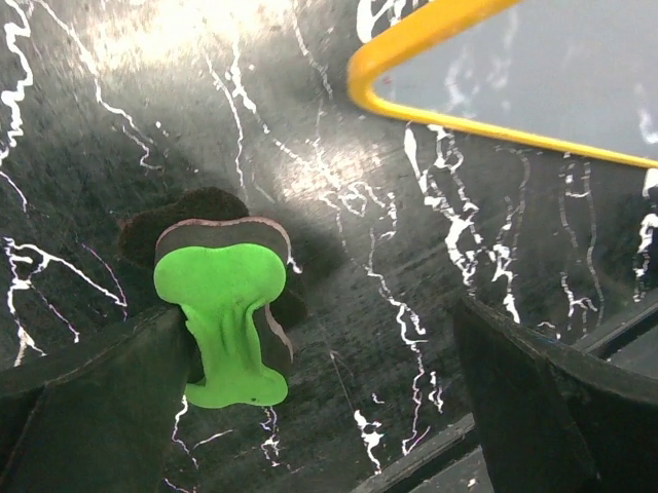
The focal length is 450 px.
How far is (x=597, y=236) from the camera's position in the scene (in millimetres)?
249

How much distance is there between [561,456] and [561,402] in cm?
1.0

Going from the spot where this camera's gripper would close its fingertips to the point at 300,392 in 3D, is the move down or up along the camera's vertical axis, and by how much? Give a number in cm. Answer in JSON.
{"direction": "down", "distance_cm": 4.6}

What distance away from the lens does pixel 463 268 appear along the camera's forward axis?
0.706 ft

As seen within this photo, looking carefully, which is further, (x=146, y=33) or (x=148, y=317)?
(x=146, y=33)

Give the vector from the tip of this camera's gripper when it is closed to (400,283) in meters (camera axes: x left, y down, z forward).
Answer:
(-0.034, -0.002, 0.054)

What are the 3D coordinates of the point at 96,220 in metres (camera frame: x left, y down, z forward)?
(0.077, -0.009, 0.147)

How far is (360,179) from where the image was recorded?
181 millimetres

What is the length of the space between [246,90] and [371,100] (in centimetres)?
4.7

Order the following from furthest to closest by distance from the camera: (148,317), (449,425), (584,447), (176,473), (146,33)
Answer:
(449,425)
(176,473)
(146,33)
(148,317)
(584,447)

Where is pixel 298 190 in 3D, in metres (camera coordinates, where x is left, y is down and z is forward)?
(0.012, -0.022, 0.172)

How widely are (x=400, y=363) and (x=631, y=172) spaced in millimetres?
170

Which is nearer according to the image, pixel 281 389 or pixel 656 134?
pixel 281 389

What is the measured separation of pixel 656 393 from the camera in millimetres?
68

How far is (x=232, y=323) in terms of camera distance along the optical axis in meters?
0.129

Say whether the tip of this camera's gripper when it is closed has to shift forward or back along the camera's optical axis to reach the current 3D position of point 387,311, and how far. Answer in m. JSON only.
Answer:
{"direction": "forward", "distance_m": 0.055}

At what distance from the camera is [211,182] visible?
0.158m

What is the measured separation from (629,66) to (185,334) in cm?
24.7

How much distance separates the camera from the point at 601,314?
0.270 meters

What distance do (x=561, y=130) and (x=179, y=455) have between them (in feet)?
0.755

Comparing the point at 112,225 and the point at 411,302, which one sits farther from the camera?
the point at 411,302

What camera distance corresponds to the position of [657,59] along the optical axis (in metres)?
0.230

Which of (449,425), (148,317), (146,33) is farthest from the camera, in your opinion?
(449,425)

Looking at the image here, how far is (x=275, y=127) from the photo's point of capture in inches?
6.39

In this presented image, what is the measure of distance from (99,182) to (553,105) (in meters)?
0.200

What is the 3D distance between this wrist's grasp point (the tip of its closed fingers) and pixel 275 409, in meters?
0.072

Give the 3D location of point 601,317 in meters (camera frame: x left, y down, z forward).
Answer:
(-0.168, 0.044, 0.271)
